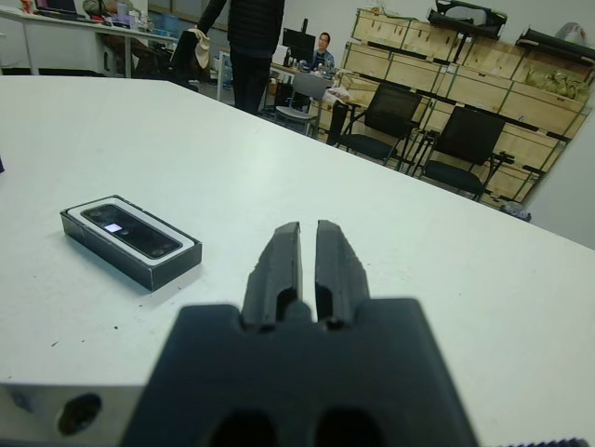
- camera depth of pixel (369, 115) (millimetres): 2577
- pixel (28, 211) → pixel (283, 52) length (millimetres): 3907
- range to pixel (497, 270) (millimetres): 362
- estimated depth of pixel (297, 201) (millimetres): 389
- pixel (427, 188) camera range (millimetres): 591
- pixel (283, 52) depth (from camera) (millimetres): 3413
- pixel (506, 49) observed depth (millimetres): 2106
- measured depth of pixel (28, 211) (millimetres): 244
